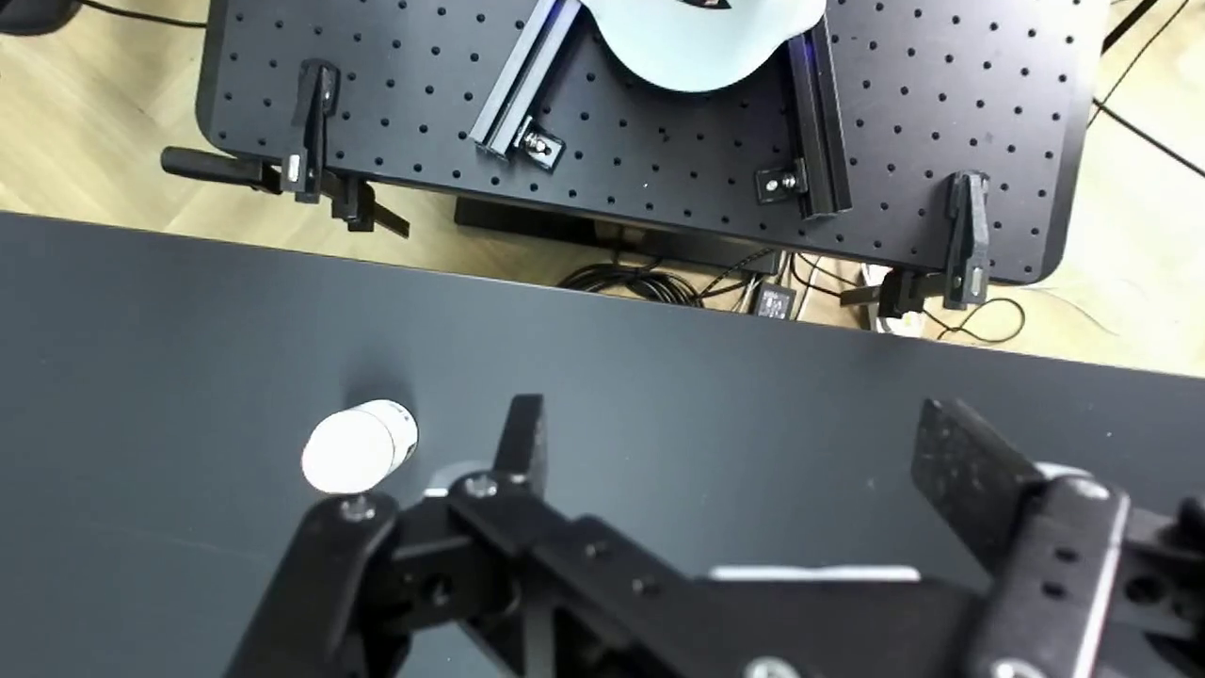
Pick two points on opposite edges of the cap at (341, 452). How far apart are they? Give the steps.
True span ~ 6.0 cm
Endpoints: (302, 452), (393, 452)
Span in the image = 393 - 302 = 91 px
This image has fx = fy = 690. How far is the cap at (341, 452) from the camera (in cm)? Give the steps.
Distance from the camera = focal length * true span / span in the image = 690 * 6.0 / 91 = 45.5 cm
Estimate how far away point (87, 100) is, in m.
1.365
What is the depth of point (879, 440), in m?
0.551
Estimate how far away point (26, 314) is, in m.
0.538
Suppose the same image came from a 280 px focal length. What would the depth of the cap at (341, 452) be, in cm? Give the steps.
Distance from the camera = focal length * true span / span in the image = 280 * 6.0 / 91 = 18.5 cm
